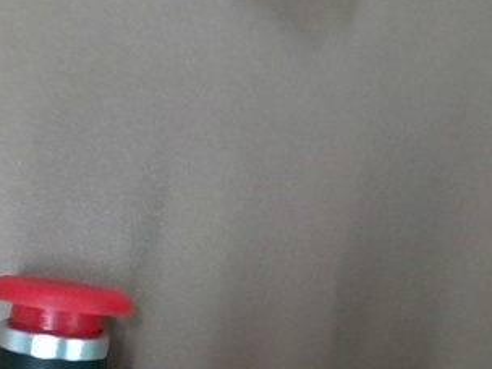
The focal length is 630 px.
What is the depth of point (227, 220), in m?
0.19
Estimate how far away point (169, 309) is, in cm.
19.0
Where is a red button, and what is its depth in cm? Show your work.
Pixel: (59, 308)
Edges: (53, 334), (60, 281)
Apparent size = √((60 - 53)² + (334 - 281)²) = 53 px
True size ≈ 1.4 cm
Distance from the camera = focal length · true size / apparent size = 630 · 1.4 / 53 = 16.6 cm
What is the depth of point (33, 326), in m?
0.16
